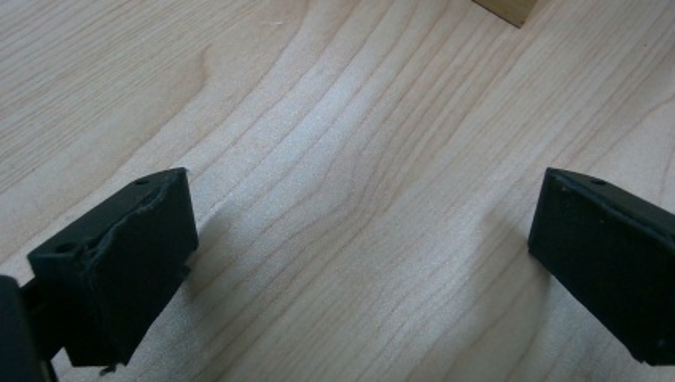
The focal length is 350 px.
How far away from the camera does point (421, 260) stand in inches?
3.70

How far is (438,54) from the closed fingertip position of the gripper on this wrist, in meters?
0.057

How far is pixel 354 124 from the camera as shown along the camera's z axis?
11.0 centimetres

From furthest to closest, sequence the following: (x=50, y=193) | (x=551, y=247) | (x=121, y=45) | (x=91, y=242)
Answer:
(x=121, y=45) → (x=50, y=193) → (x=551, y=247) → (x=91, y=242)

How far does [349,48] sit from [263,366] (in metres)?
0.103

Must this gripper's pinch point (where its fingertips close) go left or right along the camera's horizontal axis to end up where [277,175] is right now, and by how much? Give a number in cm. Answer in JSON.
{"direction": "left", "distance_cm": 2.8}

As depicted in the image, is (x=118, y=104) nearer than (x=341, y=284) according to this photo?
No

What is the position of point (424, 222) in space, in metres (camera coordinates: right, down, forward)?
(0.025, 0.009, 0.098)

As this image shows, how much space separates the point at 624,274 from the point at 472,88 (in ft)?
0.244

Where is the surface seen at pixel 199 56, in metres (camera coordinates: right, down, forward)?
(-0.048, -0.047, 0.120)

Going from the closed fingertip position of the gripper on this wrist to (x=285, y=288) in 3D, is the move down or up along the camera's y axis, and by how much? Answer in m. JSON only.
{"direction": "down", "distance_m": 0.024}

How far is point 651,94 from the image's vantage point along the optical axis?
0.379 ft

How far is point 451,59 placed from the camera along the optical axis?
0.396ft

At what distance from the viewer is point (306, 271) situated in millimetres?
92

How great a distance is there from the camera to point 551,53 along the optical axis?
0.122 meters

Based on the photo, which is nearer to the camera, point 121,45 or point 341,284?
point 341,284

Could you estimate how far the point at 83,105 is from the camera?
112 mm

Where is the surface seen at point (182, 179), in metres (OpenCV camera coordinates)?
(-0.037, -0.003, 0.082)

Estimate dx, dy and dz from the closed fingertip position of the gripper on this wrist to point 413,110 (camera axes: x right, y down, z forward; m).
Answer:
(0.015, -0.028, 0.001)

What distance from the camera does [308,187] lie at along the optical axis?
10.2cm

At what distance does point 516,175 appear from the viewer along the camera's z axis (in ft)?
0.340

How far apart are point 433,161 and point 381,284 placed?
0.040 metres

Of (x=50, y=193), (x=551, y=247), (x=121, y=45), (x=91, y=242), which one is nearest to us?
(x=91, y=242)

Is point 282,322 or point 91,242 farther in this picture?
point 282,322

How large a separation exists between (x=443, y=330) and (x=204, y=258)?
0.065 metres

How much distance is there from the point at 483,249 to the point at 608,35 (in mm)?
99

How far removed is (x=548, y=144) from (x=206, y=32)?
0.123 metres
